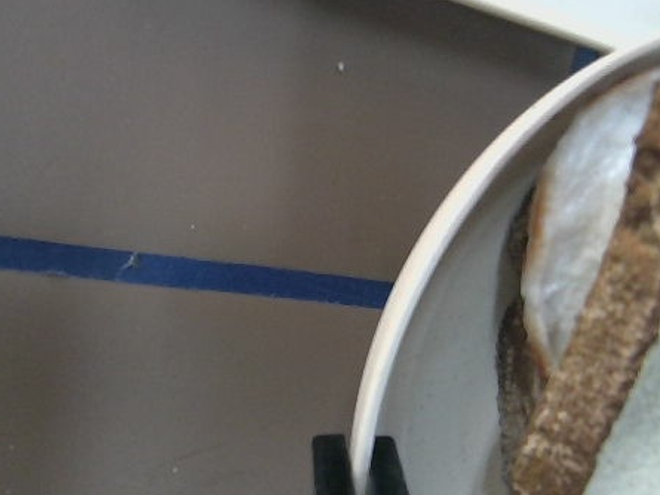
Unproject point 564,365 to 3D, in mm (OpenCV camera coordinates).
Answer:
(51, 26, 154)

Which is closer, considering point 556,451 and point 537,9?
point 556,451

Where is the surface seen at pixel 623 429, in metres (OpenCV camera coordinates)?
(0.066, 0.041, 0.160)

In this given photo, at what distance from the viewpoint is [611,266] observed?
0.149 meters

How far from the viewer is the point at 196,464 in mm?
230

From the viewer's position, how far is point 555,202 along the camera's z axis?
0.514ft

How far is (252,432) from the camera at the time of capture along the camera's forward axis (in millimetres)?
233

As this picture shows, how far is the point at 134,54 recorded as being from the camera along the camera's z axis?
0.190 m

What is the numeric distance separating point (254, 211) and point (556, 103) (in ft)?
0.319

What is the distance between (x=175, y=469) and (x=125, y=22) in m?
0.142

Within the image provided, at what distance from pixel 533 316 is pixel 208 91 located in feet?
0.360

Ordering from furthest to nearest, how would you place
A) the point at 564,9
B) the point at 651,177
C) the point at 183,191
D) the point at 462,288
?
1. the point at 564,9
2. the point at 183,191
3. the point at 462,288
4. the point at 651,177

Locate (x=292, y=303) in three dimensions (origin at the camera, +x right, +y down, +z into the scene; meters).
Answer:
(-0.012, 0.018, 0.226)

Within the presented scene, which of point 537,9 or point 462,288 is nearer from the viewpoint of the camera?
point 462,288

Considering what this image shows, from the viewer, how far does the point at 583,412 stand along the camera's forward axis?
0.153 m

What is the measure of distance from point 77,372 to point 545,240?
0.141 m

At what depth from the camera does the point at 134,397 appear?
217mm

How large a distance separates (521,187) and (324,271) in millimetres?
78

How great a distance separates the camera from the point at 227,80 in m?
0.200

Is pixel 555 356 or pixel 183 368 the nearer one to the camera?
pixel 555 356

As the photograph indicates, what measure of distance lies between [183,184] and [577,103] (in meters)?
0.111

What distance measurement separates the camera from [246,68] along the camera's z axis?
20.1cm

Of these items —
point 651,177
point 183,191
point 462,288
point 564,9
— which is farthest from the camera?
point 564,9
